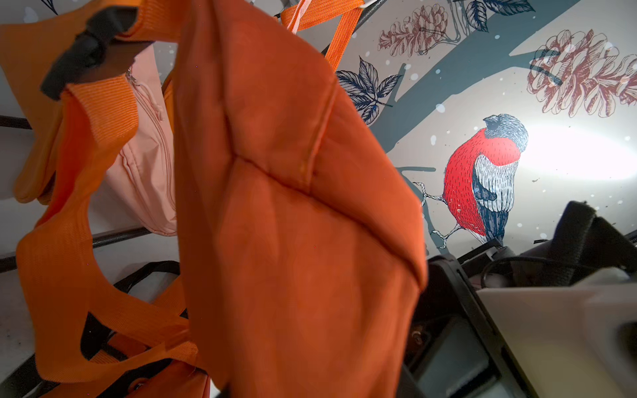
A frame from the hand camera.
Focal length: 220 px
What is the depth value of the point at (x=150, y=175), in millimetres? approximately 288 millimetres
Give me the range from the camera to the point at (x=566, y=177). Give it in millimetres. approximately 542 millimetres
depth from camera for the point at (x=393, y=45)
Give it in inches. approximately 24.0 inches
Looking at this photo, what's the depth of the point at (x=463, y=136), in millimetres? approximately 582 millimetres
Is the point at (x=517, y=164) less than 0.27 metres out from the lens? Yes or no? no
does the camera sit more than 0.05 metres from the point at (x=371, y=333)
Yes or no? yes
